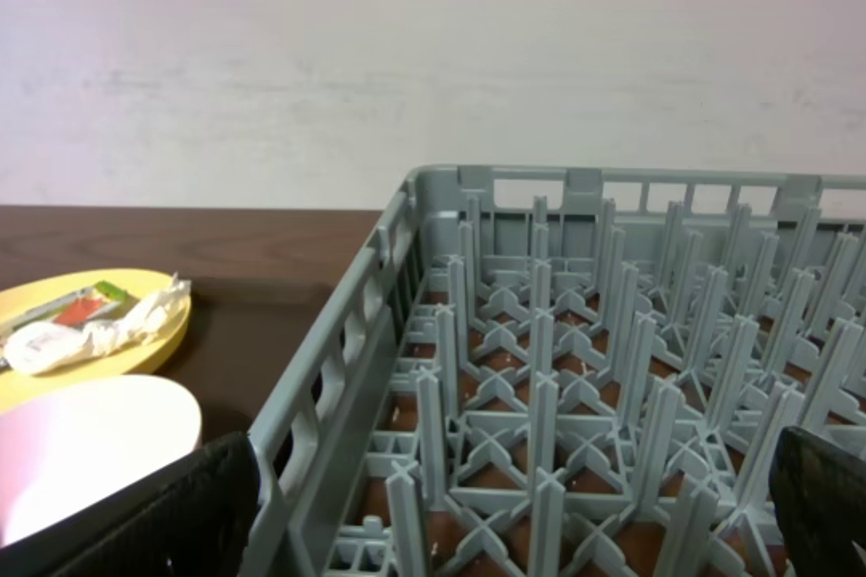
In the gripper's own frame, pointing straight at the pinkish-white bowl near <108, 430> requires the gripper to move down.
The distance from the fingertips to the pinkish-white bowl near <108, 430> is 11 inches.
